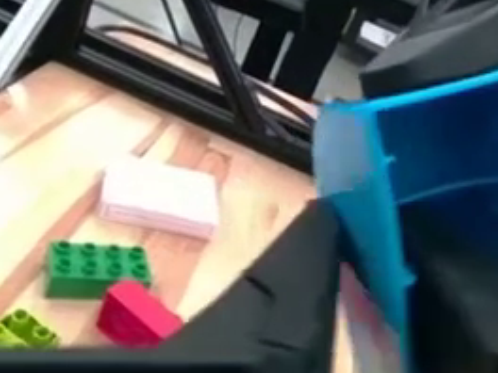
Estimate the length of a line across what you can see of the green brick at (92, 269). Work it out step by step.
Actual span ≈ 6.4 cm
Edge pixels: (46, 269), (149, 269)
Span in the image = 149 - 46 = 103 px
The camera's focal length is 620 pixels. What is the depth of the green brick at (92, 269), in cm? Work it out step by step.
Depth = focal length · actual span / span in the image = 620 · 6.4 / 103 = 38.5 cm
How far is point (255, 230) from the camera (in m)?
0.53
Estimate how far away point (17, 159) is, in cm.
48.4
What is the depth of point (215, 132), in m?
0.65
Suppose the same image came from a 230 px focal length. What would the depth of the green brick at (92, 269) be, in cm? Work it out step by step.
Depth = focal length · actual span / span in the image = 230 · 6.4 / 103 = 14.3 cm
